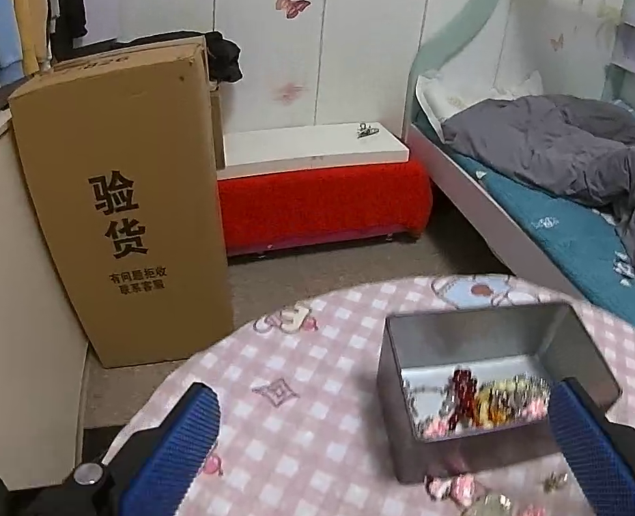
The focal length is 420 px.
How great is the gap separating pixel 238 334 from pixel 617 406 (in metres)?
0.320

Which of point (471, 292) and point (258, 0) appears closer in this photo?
point (471, 292)

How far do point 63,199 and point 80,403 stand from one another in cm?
54.2

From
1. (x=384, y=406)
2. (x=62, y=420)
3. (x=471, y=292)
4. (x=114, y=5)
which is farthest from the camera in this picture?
(x=114, y=5)

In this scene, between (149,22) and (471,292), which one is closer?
(471,292)

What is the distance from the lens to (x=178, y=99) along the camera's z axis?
76.5 centimetres

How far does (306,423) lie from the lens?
0.276m

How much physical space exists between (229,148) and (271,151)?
0.506ft

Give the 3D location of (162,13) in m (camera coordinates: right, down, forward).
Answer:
(-0.563, -0.826, 1.207)

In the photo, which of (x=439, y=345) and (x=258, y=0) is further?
(x=258, y=0)

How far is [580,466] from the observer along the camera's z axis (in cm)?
7.9

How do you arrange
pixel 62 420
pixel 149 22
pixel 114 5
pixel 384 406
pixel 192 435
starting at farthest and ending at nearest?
pixel 149 22, pixel 114 5, pixel 62 420, pixel 384 406, pixel 192 435

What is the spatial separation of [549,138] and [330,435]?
4.375ft

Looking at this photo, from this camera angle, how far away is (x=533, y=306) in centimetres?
27.1

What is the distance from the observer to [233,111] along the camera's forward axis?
1497 mm

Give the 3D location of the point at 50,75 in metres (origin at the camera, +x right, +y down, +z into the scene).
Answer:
(-0.619, -0.404, 0.747)

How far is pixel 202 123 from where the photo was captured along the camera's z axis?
0.828 meters

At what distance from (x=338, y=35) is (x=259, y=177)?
61.8 centimetres

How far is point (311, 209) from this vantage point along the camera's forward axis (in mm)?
1414

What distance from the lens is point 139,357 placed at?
1146mm

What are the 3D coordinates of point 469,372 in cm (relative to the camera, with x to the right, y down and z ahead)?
(11.2, 8.6, 29.4)

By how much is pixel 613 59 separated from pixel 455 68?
0.955 meters

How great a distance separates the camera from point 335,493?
23.4 cm
